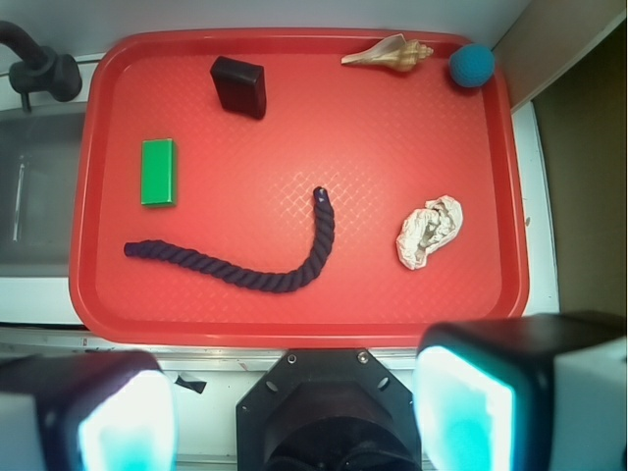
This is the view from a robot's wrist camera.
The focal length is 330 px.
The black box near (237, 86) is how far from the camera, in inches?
Close to 10.8in.

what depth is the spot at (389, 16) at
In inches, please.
11.7in from the camera.

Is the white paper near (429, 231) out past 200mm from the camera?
Yes.

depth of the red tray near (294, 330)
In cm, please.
27.3cm.

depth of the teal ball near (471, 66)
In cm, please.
29.6cm or so.

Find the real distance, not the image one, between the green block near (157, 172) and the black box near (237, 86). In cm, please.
Close to 10.2cm.

